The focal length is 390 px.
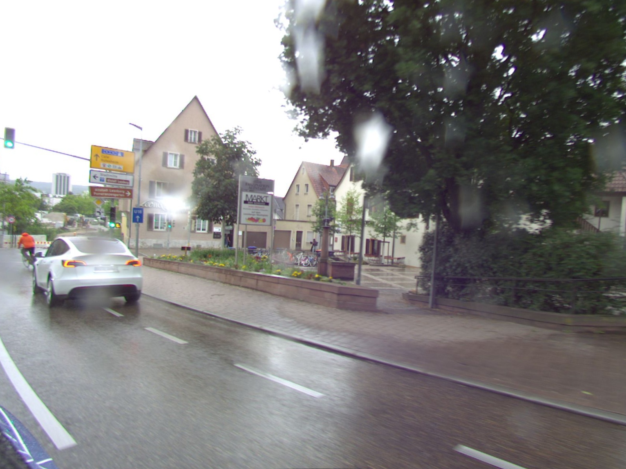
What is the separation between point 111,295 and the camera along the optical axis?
27.9ft

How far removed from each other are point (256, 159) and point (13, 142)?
37.5 feet

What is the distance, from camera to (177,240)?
135 feet

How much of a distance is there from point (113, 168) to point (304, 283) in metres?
16.5

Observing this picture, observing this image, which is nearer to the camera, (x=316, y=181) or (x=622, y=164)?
(x=622, y=164)

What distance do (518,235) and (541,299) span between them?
1868mm

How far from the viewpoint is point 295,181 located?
53522mm

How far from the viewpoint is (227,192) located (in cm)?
1978

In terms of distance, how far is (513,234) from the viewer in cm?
945

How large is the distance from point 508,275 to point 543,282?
0.91 m

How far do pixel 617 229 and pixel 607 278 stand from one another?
0.84 metres

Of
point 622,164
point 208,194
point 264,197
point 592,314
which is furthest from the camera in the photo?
point 208,194

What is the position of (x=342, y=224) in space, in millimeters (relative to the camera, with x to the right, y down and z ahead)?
(2682, -887, 36102)

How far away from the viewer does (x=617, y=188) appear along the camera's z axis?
8190 mm

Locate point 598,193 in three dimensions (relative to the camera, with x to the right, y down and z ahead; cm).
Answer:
(630, -88, 848)

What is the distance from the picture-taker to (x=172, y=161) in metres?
40.6

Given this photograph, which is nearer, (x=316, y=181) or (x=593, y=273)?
(x=593, y=273)

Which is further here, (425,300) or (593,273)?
(425,300)

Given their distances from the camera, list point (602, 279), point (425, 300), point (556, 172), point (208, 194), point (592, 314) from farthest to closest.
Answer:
point (208, 194) > point (425, 300) > point (556, 172) > point (592, 314) > point (602, 279)

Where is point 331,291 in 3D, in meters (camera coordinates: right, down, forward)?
(0.39, 1.17, 8.32)

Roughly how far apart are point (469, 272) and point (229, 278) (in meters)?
7.38

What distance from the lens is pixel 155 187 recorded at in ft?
131

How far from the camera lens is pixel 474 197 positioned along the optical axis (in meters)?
10.6
